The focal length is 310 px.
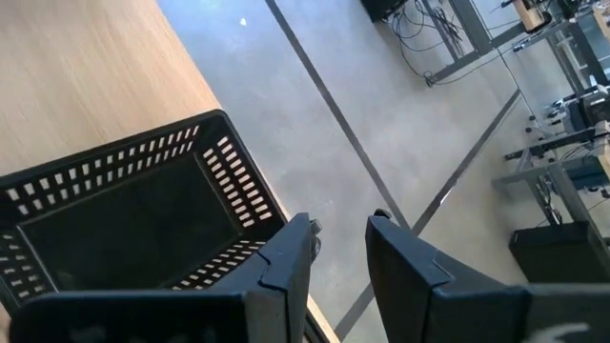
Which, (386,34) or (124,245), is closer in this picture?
(124,245)

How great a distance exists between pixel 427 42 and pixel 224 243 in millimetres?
3310

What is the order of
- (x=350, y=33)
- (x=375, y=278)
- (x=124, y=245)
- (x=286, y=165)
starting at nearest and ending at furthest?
(x=375, y=278), (x=124, y=245), (x=286, y=165), (x=350, y=33)

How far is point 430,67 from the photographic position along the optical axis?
2990mm

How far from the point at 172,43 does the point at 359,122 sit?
187.2 cm

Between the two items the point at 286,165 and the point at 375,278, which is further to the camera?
the point at 286,165

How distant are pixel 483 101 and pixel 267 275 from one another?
4159 mm

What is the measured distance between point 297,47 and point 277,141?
2.304ft

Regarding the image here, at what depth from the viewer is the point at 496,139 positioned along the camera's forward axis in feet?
11.44

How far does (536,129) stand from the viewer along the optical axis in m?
4.32

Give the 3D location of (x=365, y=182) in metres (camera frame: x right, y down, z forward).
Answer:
(0.351, 0.061, 1.966)

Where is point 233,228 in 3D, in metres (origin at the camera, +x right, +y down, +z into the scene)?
(-0.068, 0.049, 0.271)

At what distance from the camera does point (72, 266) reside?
20.0cm

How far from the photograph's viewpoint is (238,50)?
1.65 m

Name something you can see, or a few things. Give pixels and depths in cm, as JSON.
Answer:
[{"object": "black basket", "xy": [125, 214], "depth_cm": 22.5}]

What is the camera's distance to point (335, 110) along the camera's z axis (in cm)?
198.3

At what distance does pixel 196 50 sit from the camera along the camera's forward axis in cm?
149.2

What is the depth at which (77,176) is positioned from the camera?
188 mm
